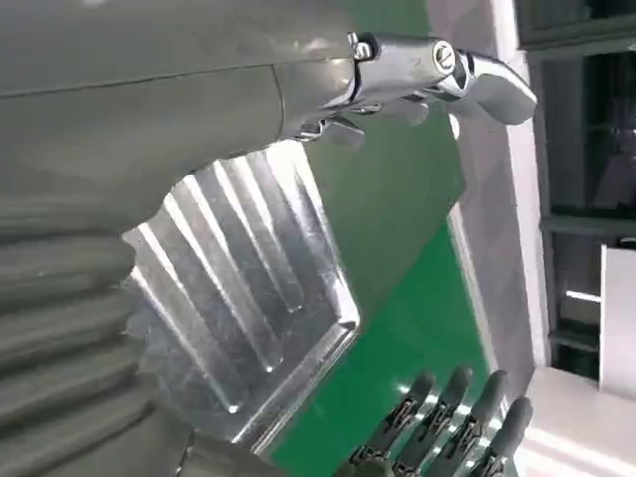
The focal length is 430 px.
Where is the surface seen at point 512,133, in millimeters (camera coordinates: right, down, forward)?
(1056, -571, 2212)

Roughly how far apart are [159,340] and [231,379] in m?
0.066

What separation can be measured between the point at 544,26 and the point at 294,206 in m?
2.294

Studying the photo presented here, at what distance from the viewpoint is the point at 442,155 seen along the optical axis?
645 millimetres

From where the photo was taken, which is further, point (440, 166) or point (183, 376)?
point (440, 166)

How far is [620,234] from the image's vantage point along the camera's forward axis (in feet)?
6.637

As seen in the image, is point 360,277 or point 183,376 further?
point 360,277

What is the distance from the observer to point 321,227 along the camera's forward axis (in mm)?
363

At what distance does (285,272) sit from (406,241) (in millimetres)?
282

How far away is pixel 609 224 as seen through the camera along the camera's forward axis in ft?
6.774

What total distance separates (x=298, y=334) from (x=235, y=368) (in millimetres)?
64

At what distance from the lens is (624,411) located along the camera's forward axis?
216.9 cm

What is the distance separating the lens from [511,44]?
2.038 m

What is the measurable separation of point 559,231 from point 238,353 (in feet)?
7.983

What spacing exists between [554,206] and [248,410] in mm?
2590

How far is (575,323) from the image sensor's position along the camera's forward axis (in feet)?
8.251

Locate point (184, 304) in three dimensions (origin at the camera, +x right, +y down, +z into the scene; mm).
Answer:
(-87, 44, 292)

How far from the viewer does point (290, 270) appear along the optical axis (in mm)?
357

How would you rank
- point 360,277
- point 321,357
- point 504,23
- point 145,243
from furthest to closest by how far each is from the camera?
point 504,23, point 360,277, point 321,357, point 145,243

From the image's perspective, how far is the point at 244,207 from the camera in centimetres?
32.2

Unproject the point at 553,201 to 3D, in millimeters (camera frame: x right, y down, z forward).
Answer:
(1406, -224, 2409)

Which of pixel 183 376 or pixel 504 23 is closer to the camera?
pixel 183 376

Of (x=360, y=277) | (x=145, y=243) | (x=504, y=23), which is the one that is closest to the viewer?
(x=145, y=243)
